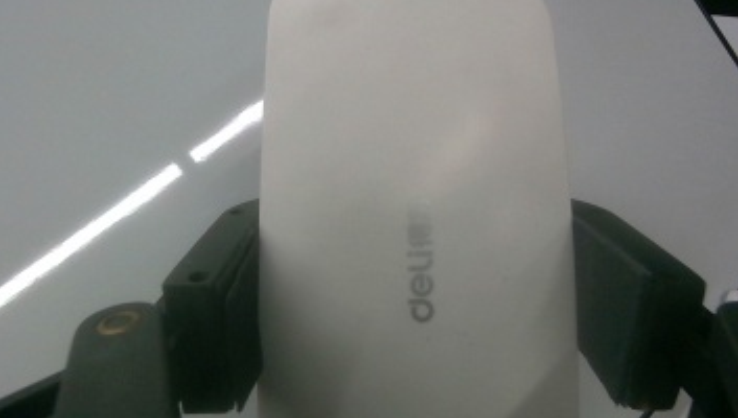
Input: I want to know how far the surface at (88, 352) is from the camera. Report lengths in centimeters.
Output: around 6.1 cm
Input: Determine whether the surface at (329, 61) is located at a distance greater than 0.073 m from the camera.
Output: yes
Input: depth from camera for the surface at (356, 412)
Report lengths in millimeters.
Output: around 85 mm
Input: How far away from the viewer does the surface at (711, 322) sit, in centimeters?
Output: around 6.9 cm
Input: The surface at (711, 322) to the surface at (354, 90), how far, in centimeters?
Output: around 7.3 cm
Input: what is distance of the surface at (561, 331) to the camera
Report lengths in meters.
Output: around 0.088 m
